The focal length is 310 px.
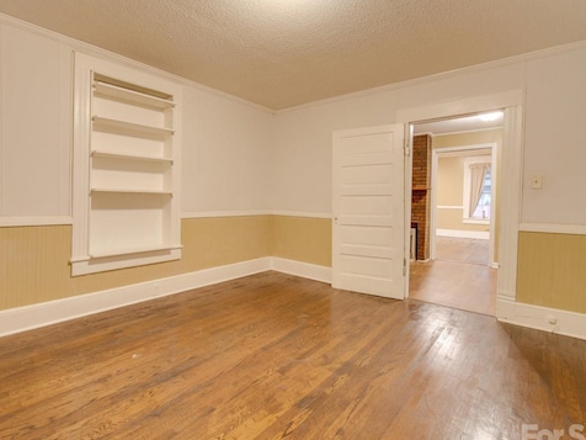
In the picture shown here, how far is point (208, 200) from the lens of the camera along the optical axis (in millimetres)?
3986

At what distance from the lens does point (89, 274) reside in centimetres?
280

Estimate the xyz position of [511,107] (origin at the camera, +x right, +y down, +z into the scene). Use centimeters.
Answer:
(207, -110, 325)

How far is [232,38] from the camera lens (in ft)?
8.61

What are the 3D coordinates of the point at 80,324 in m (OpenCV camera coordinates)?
(-1.90, 0.92, 2.60)

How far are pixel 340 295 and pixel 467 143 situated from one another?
15.6 ft

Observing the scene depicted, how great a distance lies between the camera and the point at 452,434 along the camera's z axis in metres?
1.73

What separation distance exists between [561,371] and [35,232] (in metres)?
4.11

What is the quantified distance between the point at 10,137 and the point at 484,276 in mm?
6117

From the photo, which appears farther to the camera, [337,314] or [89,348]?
[337,314]

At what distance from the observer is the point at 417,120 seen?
373cm

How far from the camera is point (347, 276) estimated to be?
415cm

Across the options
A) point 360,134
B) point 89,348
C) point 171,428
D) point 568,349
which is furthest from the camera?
point 360,134

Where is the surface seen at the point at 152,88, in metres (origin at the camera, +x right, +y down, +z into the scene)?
(-1.56, -1.45, 3.15)

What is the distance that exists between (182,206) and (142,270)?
2.85ft

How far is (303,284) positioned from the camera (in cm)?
434

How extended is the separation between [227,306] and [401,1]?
3.05 meters

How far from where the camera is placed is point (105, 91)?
9.33ft

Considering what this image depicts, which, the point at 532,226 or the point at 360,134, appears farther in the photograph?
the point at 360,134

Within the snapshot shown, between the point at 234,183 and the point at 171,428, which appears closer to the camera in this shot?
the point at 171,428

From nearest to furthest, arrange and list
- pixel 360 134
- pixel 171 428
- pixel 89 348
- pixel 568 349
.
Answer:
pixel 171 428, pixel 89 348, pixel 568 349, pixel 360 134

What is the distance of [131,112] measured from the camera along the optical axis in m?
3.12

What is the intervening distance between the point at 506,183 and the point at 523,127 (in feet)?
1.75
